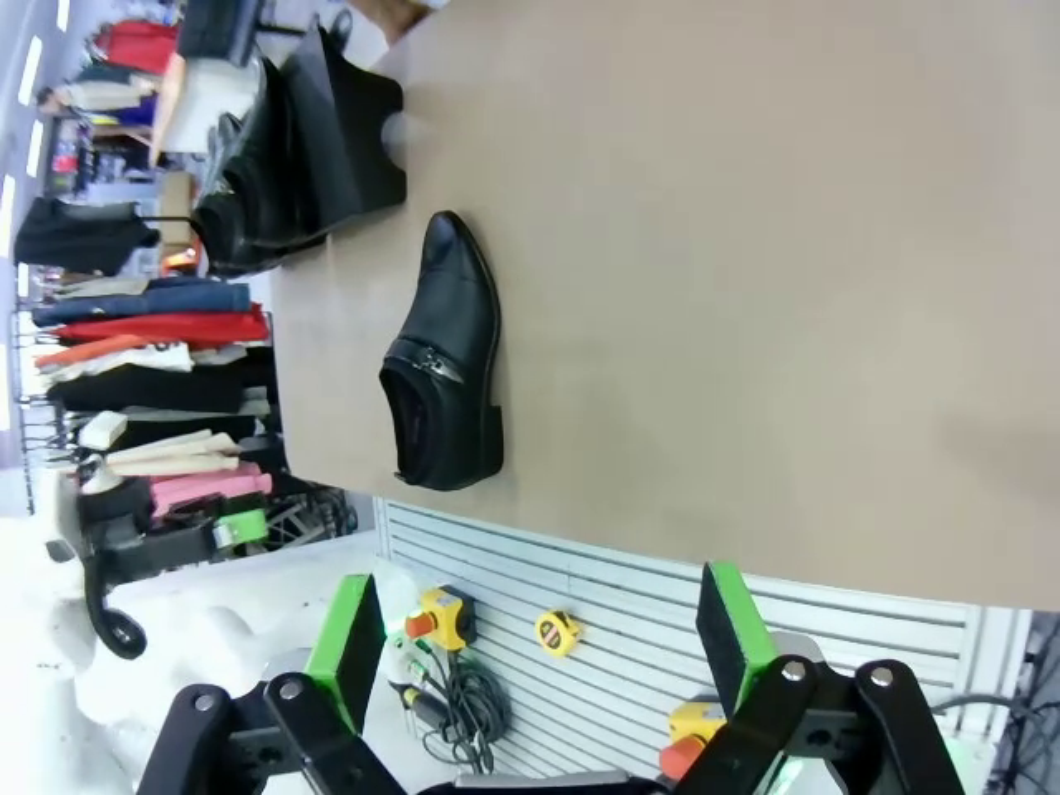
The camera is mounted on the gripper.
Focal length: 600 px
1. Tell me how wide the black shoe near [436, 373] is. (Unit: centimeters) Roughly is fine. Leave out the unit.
10
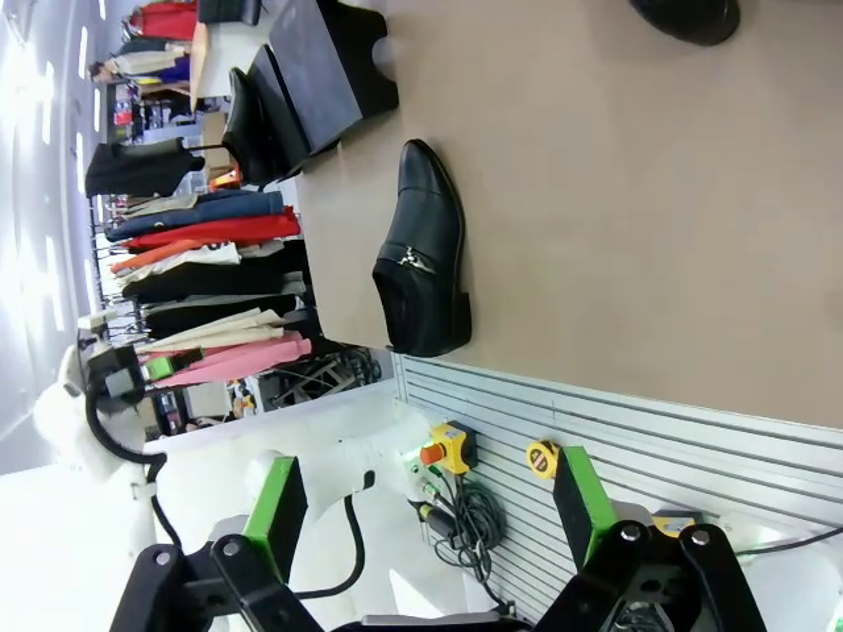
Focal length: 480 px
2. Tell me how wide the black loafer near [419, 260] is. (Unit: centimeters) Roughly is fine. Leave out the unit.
10
